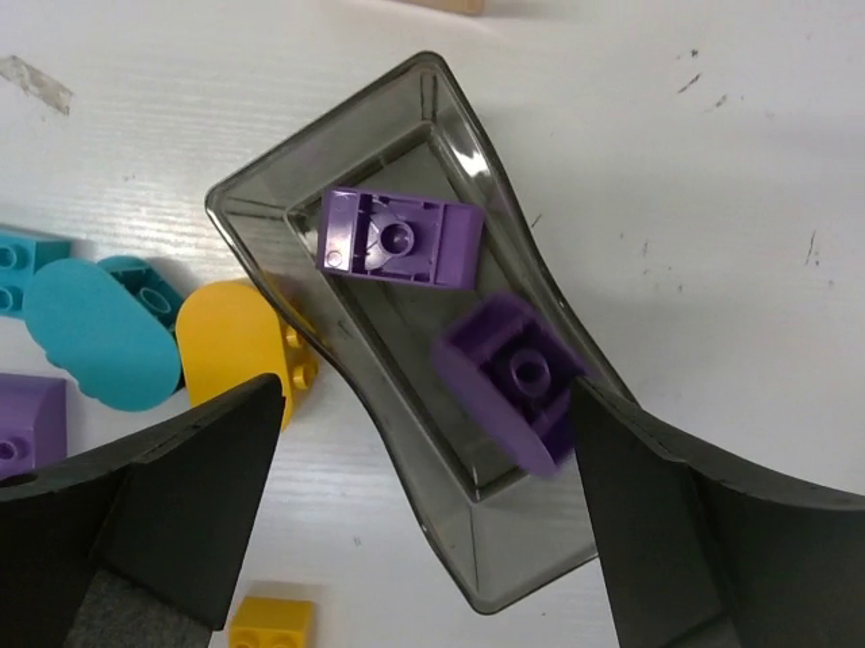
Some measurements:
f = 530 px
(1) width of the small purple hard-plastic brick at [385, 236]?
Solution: roughly 1.2 in
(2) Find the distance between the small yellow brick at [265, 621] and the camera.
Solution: roughly 8.9 in
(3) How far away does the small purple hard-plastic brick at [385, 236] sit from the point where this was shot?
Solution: roughly 7.7 in
